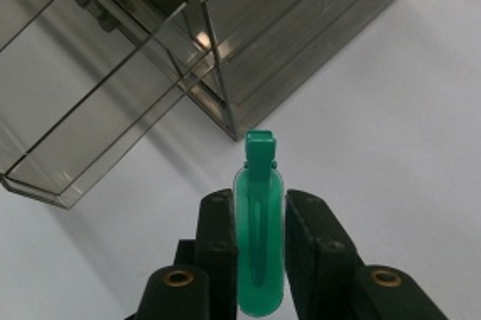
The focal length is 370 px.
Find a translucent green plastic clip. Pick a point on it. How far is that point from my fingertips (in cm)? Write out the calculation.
Where the fingertips would meet: pixel (259, 223), depth ≈ 11.2 cm
Translucent green plastic clip: pixel (259, 241), depth ≈ 9.7 cm
Ahead = object depth − fingertip depth = 9.7 − 11.2 = -1.5 cm
Right of the fingertips ≈ -0.1 cm
Down from the fingertips ≈ 0.4 cm
Straight-line distance = √(ahead² + right² + down²) = √((-1.5)² + (-0.1)² + 0.4²) = 1.6 cm
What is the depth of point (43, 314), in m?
0.196
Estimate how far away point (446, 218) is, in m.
0.179
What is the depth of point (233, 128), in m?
0.188
